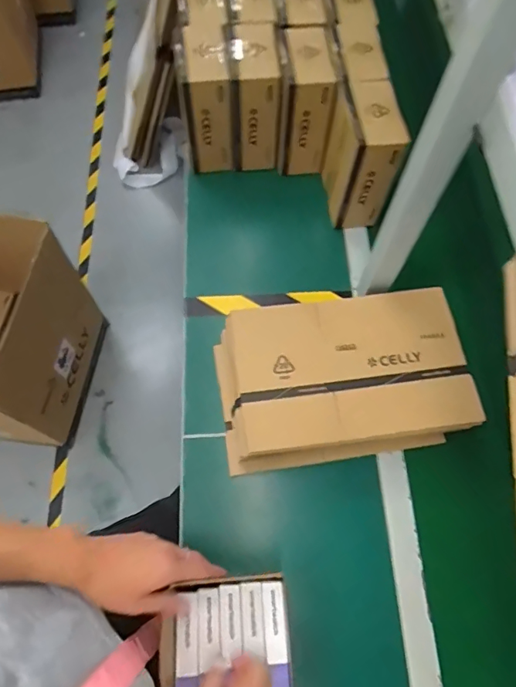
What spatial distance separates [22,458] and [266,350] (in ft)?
3.82

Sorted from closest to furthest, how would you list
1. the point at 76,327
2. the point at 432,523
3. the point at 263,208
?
the point at 432,523, the point at 263,208, the point at 76,327

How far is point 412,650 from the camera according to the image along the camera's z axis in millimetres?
649

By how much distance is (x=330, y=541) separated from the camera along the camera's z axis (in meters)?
0.83

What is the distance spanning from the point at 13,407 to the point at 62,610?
0.99 metres

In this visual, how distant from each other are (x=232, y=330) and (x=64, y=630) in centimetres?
44.4

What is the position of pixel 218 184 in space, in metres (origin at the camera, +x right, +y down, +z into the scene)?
(-0.085, -0.348, 1.035)

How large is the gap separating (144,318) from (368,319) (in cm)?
112.1

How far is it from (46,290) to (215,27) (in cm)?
87.3

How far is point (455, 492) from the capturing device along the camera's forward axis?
0.92 metres

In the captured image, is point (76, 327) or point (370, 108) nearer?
point (370, 108)

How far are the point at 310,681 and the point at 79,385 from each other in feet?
3.55

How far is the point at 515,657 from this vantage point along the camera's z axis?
2.588 feet

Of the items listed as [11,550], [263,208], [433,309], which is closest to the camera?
[11,550]

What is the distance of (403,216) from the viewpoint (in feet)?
2.06

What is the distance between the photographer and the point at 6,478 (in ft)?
4.91

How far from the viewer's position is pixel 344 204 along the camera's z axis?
85.9 cm

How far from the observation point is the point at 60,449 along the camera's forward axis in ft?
4.94

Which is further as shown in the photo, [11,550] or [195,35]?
[195,35]

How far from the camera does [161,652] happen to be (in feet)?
1.78

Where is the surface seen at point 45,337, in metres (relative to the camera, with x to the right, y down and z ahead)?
(-0.590, -0.016, 1.316)

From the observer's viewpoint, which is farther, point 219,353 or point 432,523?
point 432,523

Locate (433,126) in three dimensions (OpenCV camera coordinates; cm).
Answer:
(18.4, -22.7, 49.5)
